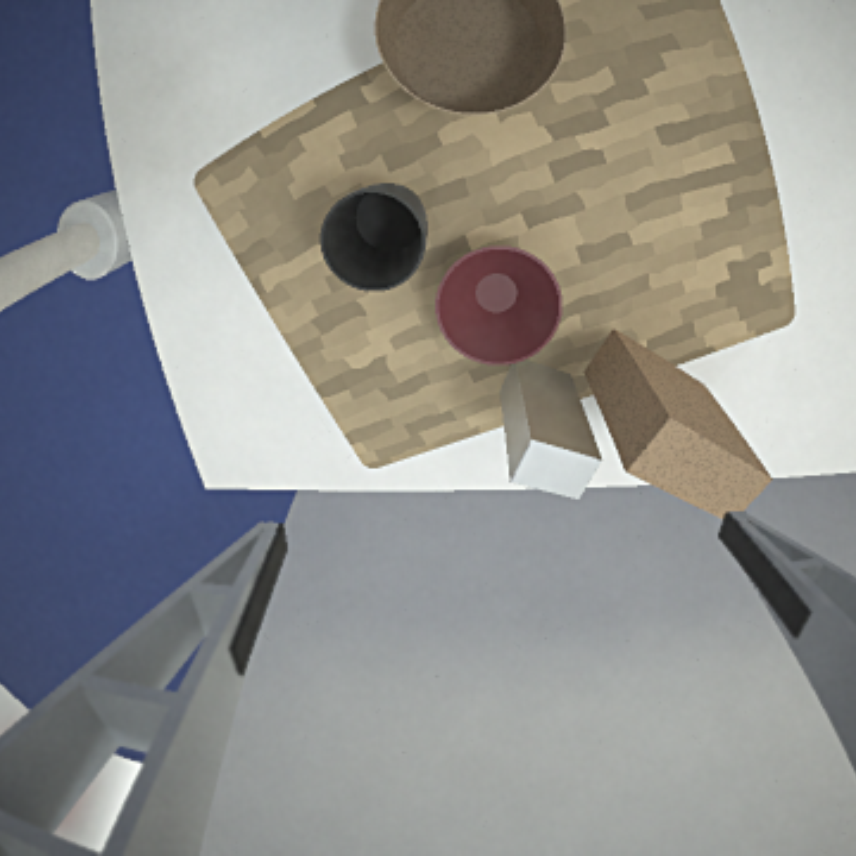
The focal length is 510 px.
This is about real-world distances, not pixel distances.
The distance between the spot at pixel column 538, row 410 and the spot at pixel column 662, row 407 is 11 cm.
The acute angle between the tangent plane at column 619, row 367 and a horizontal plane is 90 degrees.
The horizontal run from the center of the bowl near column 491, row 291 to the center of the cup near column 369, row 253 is 12 cm.
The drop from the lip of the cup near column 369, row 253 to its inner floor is 10 cm.
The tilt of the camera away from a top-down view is 34 degrees.
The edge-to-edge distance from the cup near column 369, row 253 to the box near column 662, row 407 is 20 cm.
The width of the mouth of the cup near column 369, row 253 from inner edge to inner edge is 7 cm.
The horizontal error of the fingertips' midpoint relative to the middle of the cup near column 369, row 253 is 8 cm.
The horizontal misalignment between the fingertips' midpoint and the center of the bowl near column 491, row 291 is 8 cm.
